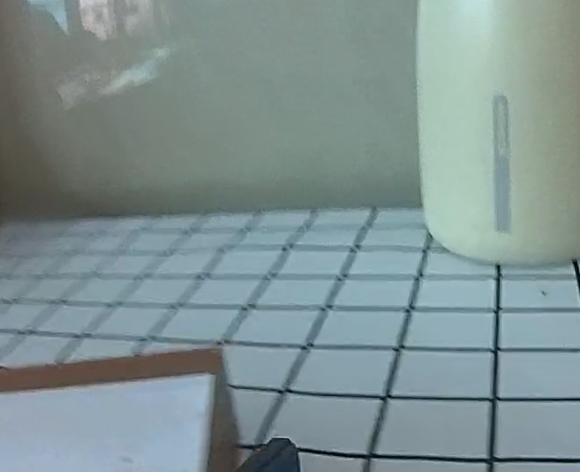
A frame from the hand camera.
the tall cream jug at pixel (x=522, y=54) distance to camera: 33 centimetres
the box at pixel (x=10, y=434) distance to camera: 25 centimetres
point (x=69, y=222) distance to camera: 59 centimetres
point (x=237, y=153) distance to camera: 56 centimetres
